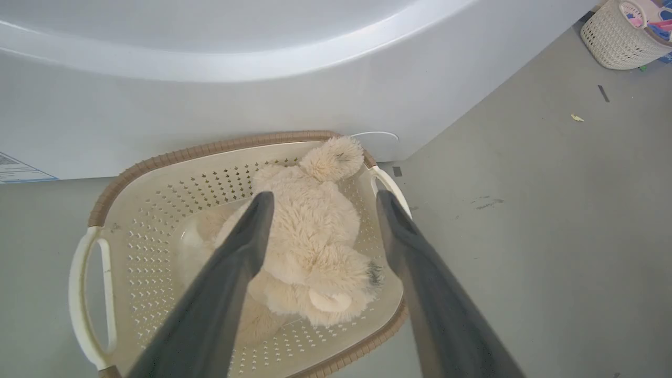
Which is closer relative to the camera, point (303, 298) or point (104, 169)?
point (303, 298)

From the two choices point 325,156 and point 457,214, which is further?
point 457,214

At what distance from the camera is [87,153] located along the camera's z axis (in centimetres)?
27.6

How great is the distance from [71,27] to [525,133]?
79.1 cm

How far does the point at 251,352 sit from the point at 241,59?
31.0cm

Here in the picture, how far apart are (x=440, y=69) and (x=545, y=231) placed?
51.2 cm

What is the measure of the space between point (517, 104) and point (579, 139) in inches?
8.19

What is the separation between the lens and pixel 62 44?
162 millimetres

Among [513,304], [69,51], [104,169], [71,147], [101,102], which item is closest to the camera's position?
[69,51]

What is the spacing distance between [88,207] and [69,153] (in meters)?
0.122

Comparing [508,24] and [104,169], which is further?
[104,169]

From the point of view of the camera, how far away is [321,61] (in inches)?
8.12

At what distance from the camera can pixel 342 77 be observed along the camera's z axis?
22.4 cm

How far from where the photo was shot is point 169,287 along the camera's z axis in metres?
0.322

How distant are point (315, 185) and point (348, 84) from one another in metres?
0.098

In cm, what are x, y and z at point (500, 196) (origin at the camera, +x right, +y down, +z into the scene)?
(35.8, 3.0, 53.3)

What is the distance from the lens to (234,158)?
29.5 centimetres

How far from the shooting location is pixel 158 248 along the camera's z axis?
31.5 centimetres

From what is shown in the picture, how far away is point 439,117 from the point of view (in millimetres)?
323

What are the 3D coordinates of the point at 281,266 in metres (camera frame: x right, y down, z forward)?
(-0.046, 0.076, 0.229)

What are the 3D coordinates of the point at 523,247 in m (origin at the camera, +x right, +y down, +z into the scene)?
(0.389, 0.132, 0.505)

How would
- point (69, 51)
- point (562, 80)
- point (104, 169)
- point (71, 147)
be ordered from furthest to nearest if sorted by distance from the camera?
point (562, 80) > point (104, 169) > point (71, 147) > point (69, 51)

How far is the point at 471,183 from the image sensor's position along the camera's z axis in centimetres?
52.5
